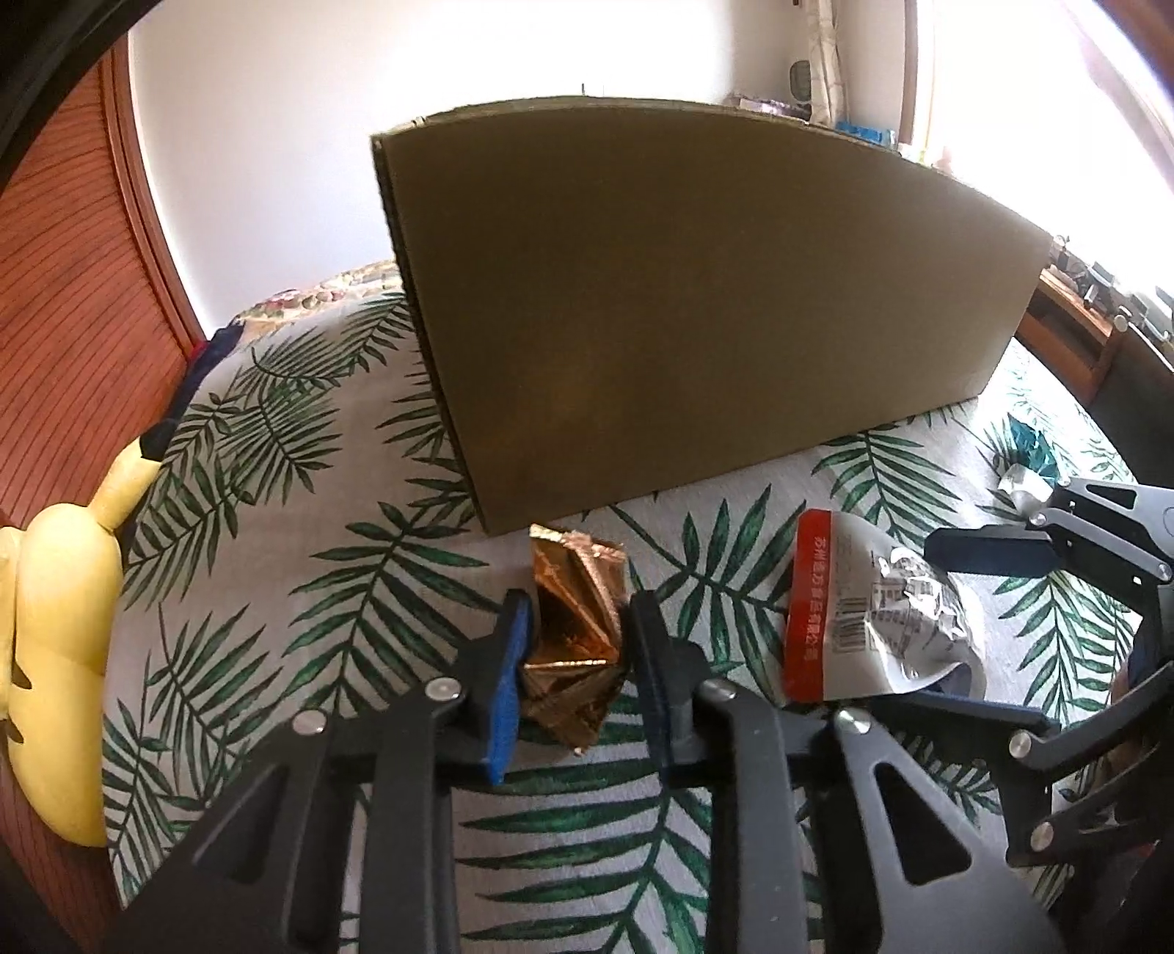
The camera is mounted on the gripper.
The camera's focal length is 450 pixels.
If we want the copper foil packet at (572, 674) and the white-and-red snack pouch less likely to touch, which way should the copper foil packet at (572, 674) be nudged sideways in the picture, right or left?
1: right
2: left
2: left
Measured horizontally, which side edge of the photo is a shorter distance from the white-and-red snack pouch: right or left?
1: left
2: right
2: right
